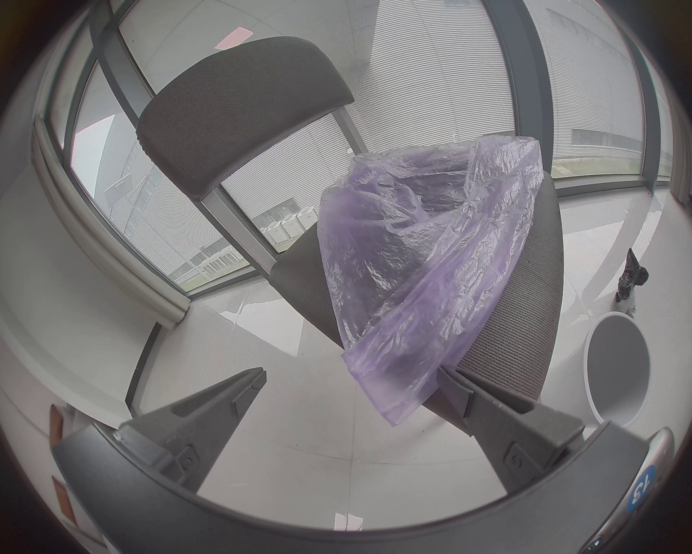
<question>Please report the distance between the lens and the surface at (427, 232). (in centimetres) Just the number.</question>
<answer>14.8</answer>
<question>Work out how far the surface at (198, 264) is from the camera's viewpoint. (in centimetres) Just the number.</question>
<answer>128.1</answer>
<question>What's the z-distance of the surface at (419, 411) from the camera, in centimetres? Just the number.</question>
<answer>41.8</answer>
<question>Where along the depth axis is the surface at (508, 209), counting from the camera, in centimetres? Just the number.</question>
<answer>13.1</answer>
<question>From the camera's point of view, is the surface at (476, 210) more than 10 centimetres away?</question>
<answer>yes</answer>
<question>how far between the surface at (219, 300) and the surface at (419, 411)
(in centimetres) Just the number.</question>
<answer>148.7</answer>
